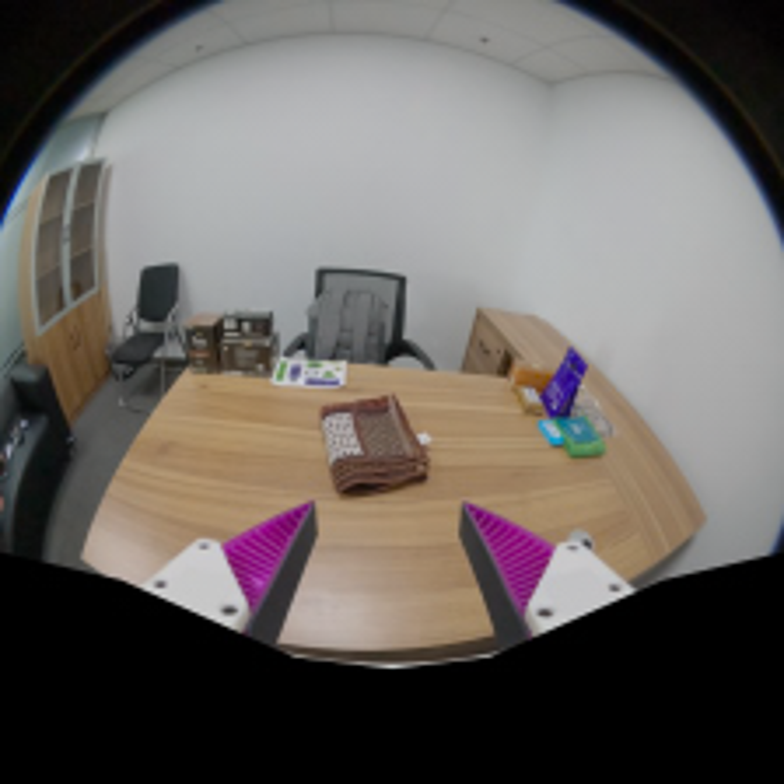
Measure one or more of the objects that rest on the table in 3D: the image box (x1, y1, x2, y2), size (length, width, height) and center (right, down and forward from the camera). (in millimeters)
brown folded cloth: [322, 396, 427, 494], [192, 173, 53], [-43, 102, 580] mm

